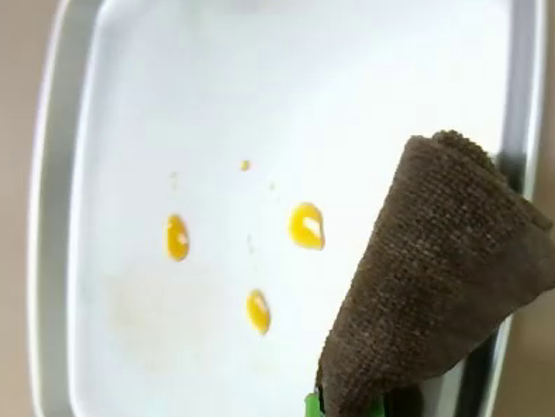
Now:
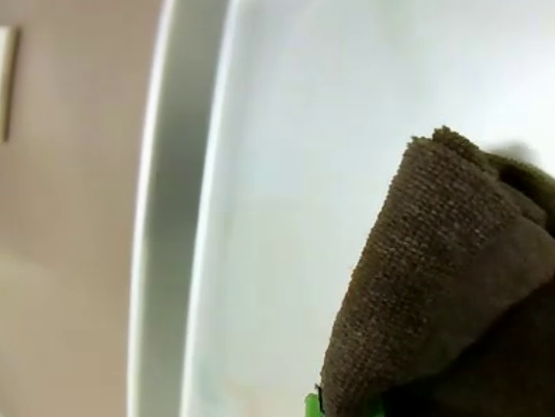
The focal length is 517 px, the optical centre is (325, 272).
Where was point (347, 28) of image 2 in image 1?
[166, 34]
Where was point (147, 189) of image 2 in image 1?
[44, 151]
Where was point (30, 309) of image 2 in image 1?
out of view
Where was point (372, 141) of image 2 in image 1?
[183, 97]
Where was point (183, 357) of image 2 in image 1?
[72, 275]
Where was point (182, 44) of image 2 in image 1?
[65, 55]
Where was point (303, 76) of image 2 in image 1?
[142, 67]
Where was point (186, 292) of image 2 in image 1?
[72, 225]
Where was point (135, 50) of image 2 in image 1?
[30, 66]
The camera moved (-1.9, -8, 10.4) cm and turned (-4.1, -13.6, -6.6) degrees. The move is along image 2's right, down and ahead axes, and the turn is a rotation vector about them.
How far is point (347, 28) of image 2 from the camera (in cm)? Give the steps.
Match in image 1: (166, 34)
Lens distortion: too large to triangulate
Estimated depth ≈ 17.7 cm
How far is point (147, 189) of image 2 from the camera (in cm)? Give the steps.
Match in image 1: (44, 151)
Lens distortion: too large to triangulate
Estimated depth ≈ 21.8 cm
